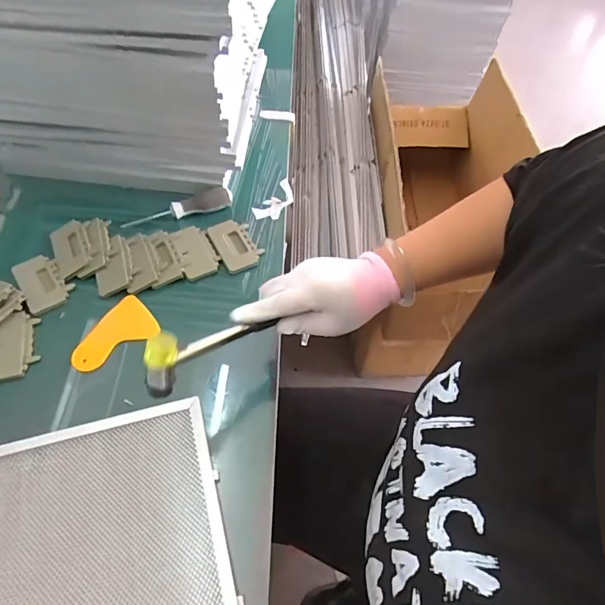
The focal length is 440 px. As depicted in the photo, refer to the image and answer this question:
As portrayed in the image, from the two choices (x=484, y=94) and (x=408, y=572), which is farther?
(x=484, y=94)

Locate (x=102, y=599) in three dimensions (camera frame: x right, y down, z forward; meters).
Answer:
(-0.173, 0.257, 0.375)

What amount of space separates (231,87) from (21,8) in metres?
0.27

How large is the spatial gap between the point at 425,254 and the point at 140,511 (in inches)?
14.99

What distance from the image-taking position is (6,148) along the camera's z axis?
635 millimetres

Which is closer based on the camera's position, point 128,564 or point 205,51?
point 128,564

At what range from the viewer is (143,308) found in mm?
543

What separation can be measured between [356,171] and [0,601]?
0.86 m

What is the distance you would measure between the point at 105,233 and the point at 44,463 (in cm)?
29.1

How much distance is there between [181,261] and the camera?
0.58 metres

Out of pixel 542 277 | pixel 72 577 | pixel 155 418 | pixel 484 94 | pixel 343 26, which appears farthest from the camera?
pixel 343 26

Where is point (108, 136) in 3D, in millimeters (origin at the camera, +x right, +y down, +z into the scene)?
(-261, -223, 594)

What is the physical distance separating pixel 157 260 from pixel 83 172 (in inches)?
8.22

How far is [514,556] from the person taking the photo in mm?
226

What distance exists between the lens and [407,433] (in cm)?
30.7

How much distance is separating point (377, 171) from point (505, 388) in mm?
795

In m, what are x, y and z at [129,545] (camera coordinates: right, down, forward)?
(-0.160, 0.225, 0.402)

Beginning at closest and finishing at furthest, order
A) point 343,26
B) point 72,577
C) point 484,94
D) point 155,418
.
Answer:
1. point 72,577
2. point 155,418
3. point 484,94
4. point 343,26

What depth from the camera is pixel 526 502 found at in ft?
0.77

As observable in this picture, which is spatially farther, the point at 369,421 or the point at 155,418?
the point at 369,421

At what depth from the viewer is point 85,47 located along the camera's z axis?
48.5 cm

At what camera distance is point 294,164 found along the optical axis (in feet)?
3.07

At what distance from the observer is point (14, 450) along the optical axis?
1.418 ft
